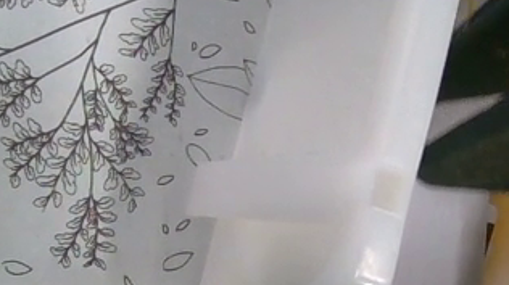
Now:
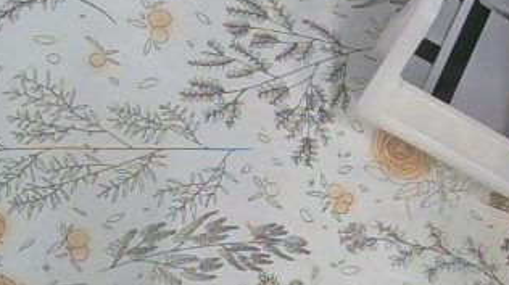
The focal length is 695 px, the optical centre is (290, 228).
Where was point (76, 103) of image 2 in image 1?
out of view
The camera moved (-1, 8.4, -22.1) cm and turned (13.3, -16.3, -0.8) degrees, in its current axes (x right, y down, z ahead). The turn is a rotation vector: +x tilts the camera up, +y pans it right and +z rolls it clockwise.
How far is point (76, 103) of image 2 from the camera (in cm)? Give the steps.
In image 1: out of view, so can't triangulate
Depth ~ 36.4 cm
